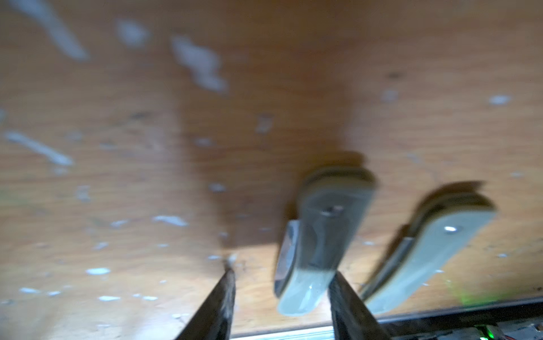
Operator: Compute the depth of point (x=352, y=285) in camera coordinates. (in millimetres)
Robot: 119 millimetres.
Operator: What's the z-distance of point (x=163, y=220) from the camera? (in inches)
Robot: 2.5 inches.
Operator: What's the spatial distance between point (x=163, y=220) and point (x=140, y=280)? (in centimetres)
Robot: 4.9 centimetres.
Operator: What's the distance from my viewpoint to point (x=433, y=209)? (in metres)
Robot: 0.072 metres.
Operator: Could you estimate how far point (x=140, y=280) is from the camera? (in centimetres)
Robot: 8.9 centimetres.
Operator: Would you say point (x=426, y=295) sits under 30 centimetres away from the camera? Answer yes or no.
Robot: Yes.
